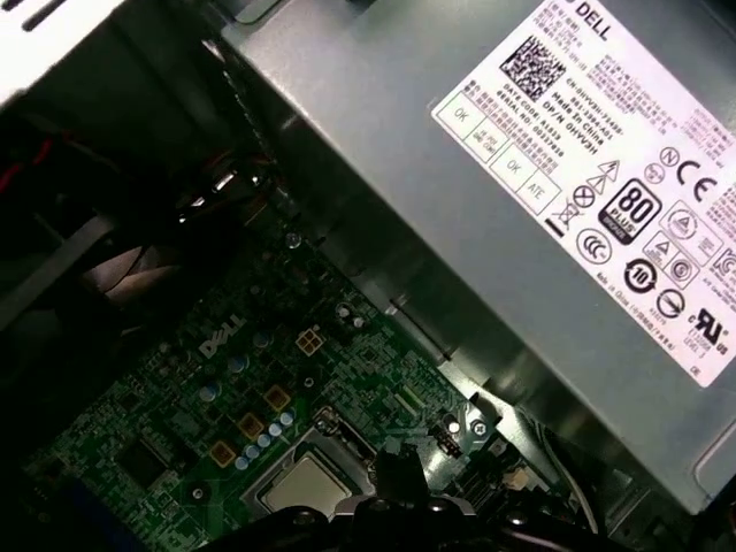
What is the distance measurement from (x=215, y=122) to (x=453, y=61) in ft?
0.308

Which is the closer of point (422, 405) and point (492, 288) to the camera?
point (492, 288)

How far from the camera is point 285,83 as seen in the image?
3.50 inches

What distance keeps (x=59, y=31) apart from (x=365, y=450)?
0.653 feet

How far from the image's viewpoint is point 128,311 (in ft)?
0.524

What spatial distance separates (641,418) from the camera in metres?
0.089

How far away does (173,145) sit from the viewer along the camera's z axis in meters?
0.147

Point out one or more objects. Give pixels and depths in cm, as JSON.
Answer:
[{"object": "cpu", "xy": [303, 483], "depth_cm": 21.6}, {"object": "power supply", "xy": [519, 230], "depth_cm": 9.0}]

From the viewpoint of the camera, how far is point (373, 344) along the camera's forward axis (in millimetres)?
229

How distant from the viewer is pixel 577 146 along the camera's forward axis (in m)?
0.091

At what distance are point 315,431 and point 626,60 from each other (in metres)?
0.188

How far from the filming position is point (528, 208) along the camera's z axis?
0.090m

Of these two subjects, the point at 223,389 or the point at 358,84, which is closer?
the point at 358,84

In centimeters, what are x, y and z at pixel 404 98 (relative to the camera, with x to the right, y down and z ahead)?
(0.7, -3.6, 9.0)

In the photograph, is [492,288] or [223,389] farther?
[223,389]

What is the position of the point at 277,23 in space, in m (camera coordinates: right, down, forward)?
(-0.018, -0.051, 0.089)

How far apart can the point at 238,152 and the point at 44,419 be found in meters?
0.112

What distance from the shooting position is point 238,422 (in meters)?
0.215
